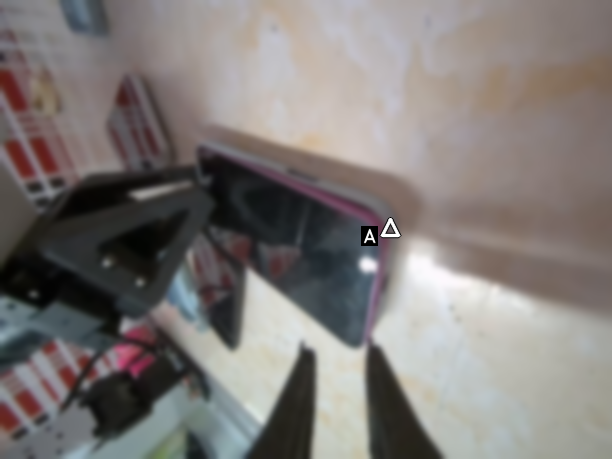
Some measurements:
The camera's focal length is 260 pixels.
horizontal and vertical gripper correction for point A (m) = right 0.023, then up 0.036
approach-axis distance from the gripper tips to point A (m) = 0.035
